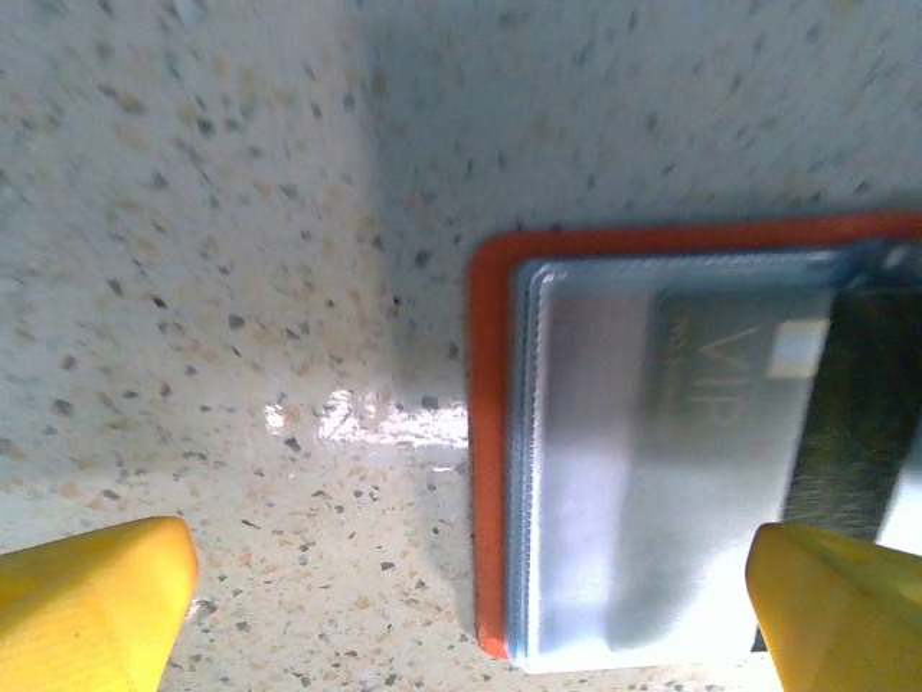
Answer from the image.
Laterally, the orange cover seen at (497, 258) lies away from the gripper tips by 5 mm to the right.
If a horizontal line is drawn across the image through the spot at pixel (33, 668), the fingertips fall above it.
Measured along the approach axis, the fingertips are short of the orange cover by 29 mm.
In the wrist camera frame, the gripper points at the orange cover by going up.
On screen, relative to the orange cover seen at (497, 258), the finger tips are lower.
